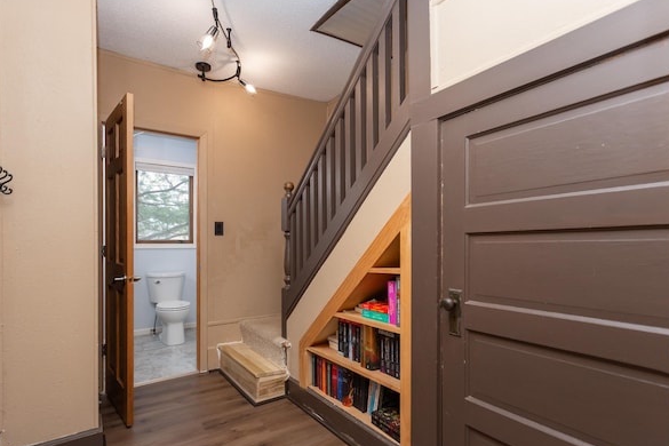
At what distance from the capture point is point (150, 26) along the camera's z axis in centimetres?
249

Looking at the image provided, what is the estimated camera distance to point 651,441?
0.96 metres

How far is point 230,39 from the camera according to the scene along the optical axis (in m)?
2.68

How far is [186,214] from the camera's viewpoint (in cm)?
479

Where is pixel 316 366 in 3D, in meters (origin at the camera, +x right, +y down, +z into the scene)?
(-0.13, 1.00, 2.52)

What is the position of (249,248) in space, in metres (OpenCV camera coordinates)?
(-0.82, 0.25, 3.48)

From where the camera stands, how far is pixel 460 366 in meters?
1.45

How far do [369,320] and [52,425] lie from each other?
1.72 meters

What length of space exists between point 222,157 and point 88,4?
1537mm

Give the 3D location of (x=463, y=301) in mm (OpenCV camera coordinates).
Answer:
(508, 310, 1440)

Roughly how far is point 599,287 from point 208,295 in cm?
291

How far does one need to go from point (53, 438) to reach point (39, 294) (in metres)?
0.74

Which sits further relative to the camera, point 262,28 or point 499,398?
point 262,28

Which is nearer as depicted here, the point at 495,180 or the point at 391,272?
the point at 495,180

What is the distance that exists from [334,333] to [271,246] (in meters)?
1.36

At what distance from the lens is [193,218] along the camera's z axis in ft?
15.8

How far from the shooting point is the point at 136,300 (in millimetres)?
4309

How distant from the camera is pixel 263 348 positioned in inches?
117

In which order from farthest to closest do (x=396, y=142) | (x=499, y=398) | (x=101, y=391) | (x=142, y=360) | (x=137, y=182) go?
1. (x=137, y=182)
2. (x=142, y=360)
3. (x=101, y=391)
4. (x=396, y=142)
5. (x=499, y=398)

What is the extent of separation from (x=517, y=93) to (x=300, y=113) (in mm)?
2815

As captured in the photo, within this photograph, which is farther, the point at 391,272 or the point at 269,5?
the point at 269,5

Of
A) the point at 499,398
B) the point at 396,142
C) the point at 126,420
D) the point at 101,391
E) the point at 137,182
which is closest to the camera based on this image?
the point at 499,398

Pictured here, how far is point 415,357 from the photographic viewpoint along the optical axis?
1.64 metres
